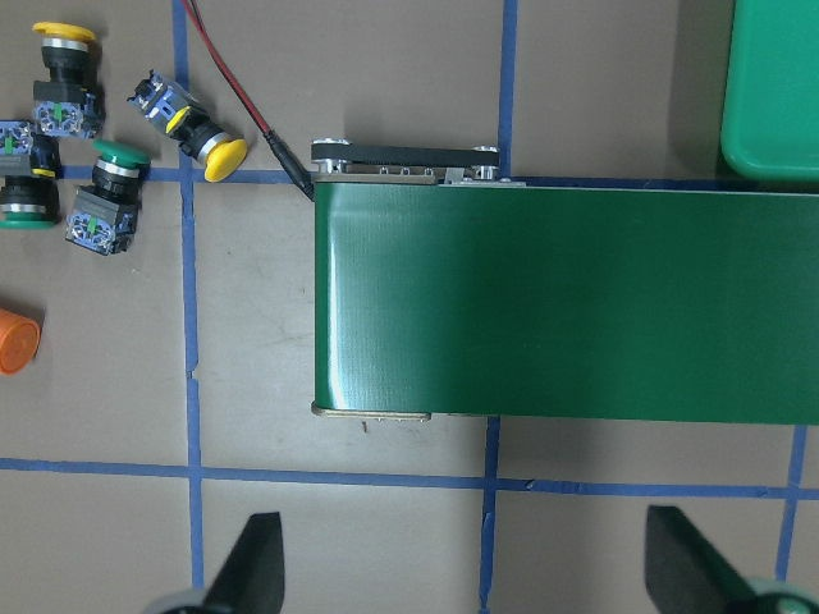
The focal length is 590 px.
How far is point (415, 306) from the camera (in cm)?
38.1
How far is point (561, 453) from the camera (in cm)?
47.0
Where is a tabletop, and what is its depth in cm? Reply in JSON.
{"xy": [257, 371], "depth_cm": 46.8}
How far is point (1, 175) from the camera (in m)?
0.428
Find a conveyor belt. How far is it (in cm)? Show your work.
Position in the image: (563, 301)
Edge pixels: (564, 416), (570, 189)
Apparent size = sqrt((570 - 564)**2 + (416 - 189)**2) = 227 px
Actual size ~ 14.6 cm
Depth = focal length * actual size / apparent size = 590 * 14.6 / 227 = 37.9 cm
